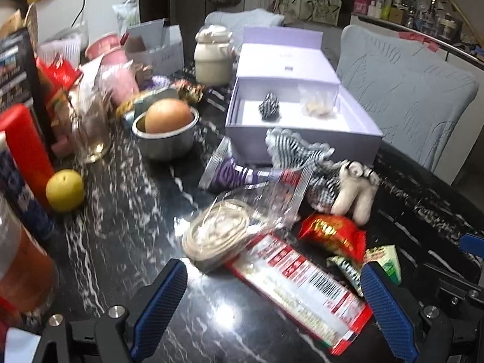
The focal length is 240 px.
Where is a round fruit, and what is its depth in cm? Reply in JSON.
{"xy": [66, 187], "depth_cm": 21.1}
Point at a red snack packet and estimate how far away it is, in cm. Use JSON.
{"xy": [336, 233], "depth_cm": 21.3}
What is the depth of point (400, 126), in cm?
57.4
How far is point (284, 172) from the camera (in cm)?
24.5
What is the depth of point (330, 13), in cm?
196.6
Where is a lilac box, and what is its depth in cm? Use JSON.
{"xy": [282, 61], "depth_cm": 49.7}
